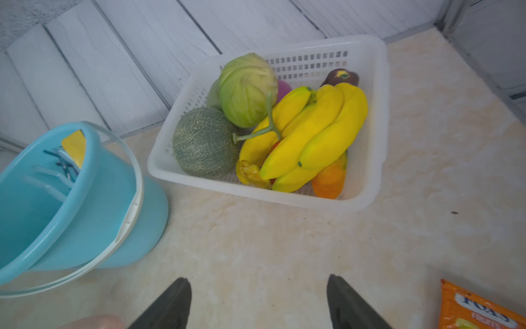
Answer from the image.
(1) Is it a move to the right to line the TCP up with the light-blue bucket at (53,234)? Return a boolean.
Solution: False
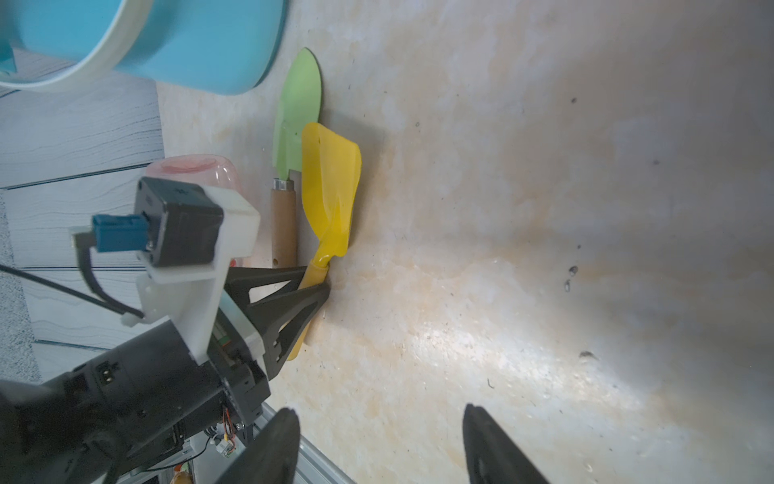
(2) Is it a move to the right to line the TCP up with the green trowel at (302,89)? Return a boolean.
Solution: False
